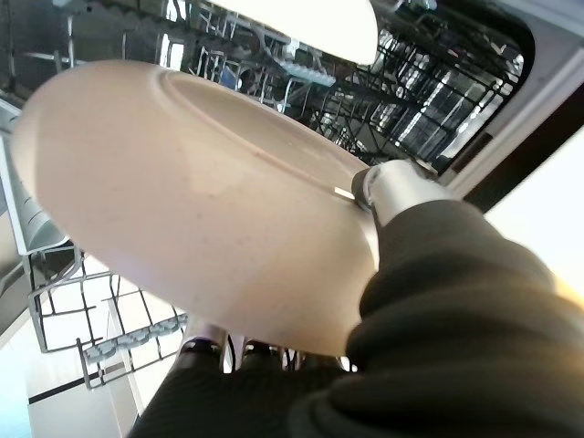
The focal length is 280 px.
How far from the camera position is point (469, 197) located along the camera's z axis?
0.237 m

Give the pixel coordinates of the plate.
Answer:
(182, 200)

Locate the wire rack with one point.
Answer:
(82, 309)

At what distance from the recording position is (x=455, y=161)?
0.806ft

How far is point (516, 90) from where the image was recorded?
0.212 metres
